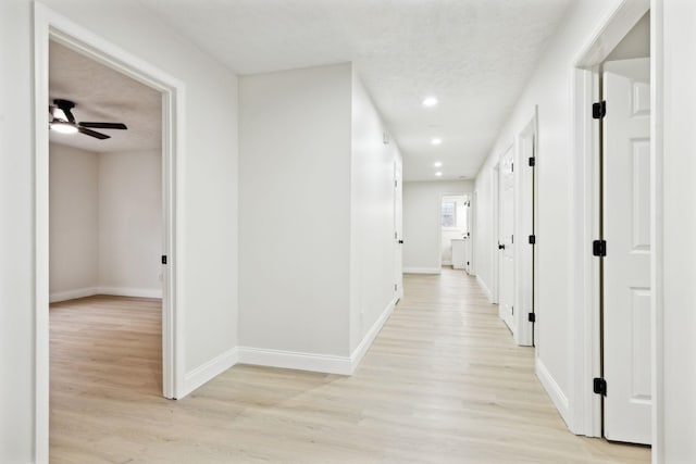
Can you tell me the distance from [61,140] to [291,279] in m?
4.97

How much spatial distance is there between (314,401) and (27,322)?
1609 millimetres

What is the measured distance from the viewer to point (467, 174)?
27.3 ft

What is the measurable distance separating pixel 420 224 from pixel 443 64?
6.81 m

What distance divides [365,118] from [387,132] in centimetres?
127

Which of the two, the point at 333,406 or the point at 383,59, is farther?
the point at 383,59

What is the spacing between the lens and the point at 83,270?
5.96 metres

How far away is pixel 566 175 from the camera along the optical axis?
209cm

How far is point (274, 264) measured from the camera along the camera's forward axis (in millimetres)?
2934

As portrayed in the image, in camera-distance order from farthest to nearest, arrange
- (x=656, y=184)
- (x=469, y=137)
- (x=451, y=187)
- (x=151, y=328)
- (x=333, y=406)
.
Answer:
(x=451, y=187), (x=469, y=137), (x=151, y=328), (x=333, y=406), (x=656, y=184)

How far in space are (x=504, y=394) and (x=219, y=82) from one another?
3.18m

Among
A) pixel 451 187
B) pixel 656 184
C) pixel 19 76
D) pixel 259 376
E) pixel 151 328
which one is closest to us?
pixel 656 184

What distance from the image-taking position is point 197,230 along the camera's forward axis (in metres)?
2.54

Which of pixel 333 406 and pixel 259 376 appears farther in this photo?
pixel 259 376

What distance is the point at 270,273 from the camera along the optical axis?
9.67 ft

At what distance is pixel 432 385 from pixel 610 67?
2.28m

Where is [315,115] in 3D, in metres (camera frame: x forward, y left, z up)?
(2.81, 0.26, 0.95)

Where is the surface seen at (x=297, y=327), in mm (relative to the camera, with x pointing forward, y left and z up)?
(2869, 420, -795)

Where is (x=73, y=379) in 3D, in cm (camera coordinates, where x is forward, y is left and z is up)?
(266, 211, -114)

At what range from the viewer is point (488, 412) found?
2.16 m

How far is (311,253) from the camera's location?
9.31 feet

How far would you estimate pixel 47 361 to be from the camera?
5.13 ft

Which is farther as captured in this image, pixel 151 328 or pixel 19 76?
pixel 151 328
